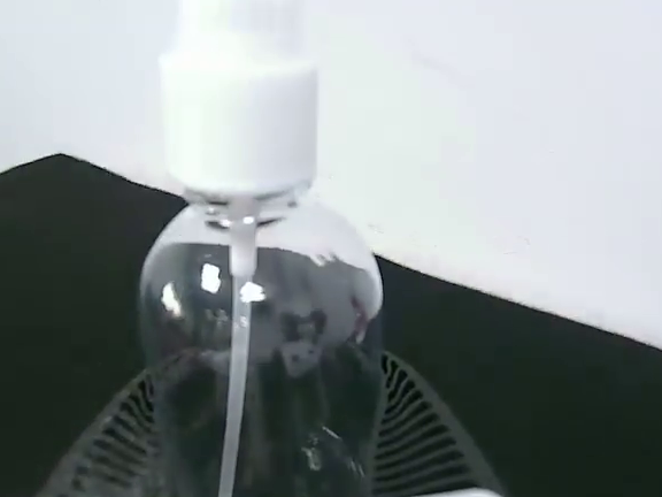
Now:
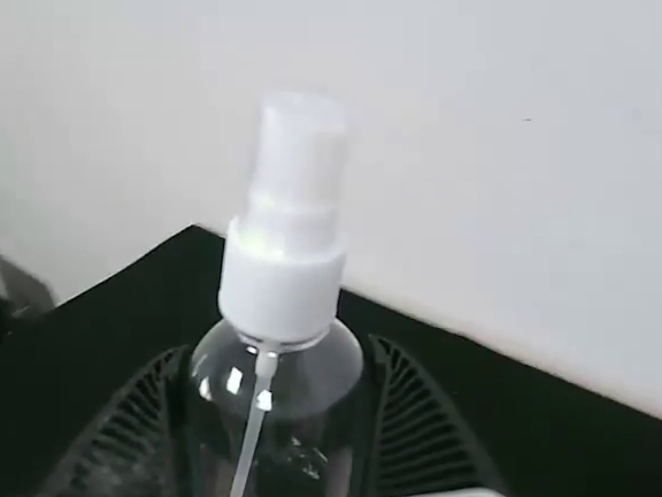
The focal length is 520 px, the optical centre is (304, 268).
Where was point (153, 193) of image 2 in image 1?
[21, 131]
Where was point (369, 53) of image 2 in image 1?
out of view
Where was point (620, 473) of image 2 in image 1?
[591, 407]
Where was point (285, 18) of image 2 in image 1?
out of view
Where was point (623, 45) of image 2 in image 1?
out of view
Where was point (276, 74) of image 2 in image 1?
out of view
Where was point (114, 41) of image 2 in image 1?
out of view
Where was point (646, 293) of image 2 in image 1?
[612, 179]
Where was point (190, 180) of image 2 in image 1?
[60, 103]
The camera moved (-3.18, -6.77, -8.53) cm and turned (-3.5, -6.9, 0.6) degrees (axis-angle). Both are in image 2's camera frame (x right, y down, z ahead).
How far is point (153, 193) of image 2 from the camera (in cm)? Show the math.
Same point in image 1: (21, 131)
Lens distortion: small
With the camera's turn undone = (21, 131) rotated by (3.5, 6.9, -0.6) degrees = (92, 108)
Parallax in y = 108 − 193 = -85 px
Pixels from centre = 108 − 268 = -160 px
Depth = (focal length × move down − pixels from centre × move ahead) / parallax = (520 × (-6.77) − (-160) × (-8.53)) / (-85) = (-3520.4 − 1364.8) / (-85) = -4885.2 / (-85) = 57.5 cm
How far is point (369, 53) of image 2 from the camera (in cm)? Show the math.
Same point in image 1: out of view, so can't triangulate
Depth ≈ 32.2 cm
